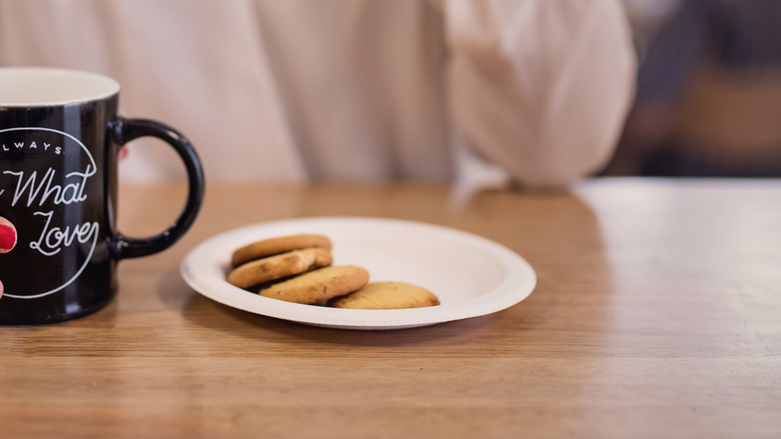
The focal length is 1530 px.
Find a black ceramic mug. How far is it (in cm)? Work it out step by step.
Position in the image: (46, 184)
Edges: (5, 69), (90, 311)
Span in pixels = sqrt((90 - 5)^2 + (311 - 69)^2) = 256 px
True span ≈ 10.4 cm
Depth = focal length * true span / span in pixels = 1530 * 10.4 / 256 = 62.2 cm
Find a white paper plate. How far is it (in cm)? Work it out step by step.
Position in the image: (383, 258)
Edges: (180, 264), (537, 275)
Span in pixels = sqrt((537 - 180)^2 + (275 - 264)^2) = 357 px
True span ≈ 16.3 cm
Depth = focal length * true span / span in pixels = 1530 * 16.3 / 357 = 69.9 cm
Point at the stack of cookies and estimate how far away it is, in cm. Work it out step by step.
Position in the image: (316, 275)
Edges: (230, 256), (438, 303)
Span in pixels = sqrt((438 - 230)^2 + (303 - 256)^2) = 213 px
True span ≈ 8.9 cm
Depth = focal length * true span / span in pixels = 1530 * 8.9 / 213 = 63.9 cm
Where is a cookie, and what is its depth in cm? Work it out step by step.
Position in the image: (386, 298)
Edges: (329, 302), (438, 298)
Span in pixels = sqrt((438 - 329)^2 + (302 - 298)^2) = 109 px
True span ≈ 4.5 cm
Depth = focal length * true span / span in pixels = 1530 * 4.5 / 109 = 63.2 cm
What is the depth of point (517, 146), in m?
0.89
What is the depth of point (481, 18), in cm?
83.9
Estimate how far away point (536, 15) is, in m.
0.84
